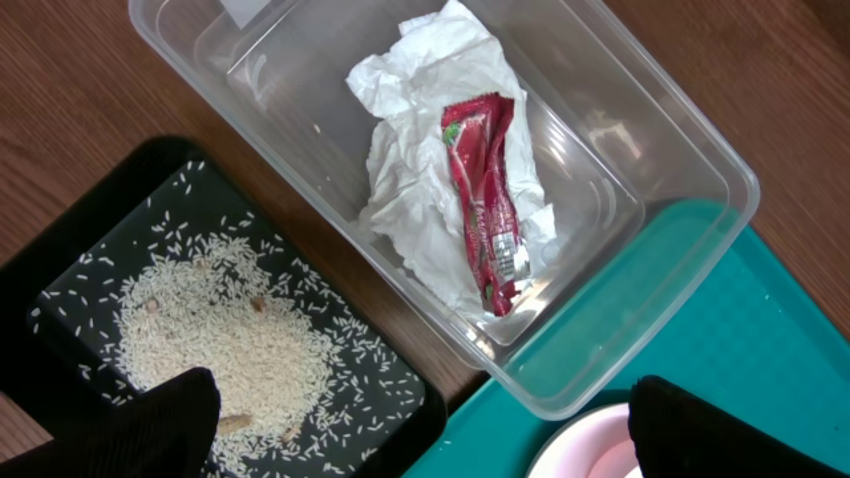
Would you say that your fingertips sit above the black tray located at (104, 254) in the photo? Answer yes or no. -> No.
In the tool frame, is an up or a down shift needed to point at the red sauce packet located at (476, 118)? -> Go up.
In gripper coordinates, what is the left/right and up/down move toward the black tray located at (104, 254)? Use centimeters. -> It's 22.5 cm to the left and 6.8 cm down.
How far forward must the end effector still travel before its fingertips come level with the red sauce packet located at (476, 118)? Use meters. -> It's 0.209 m.
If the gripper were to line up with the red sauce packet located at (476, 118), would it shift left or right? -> From what I can see, right.
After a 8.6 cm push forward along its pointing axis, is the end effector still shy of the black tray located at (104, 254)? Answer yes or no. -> Yes
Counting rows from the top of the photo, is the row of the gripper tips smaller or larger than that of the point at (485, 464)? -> The row number is smaller for the gripper tips.
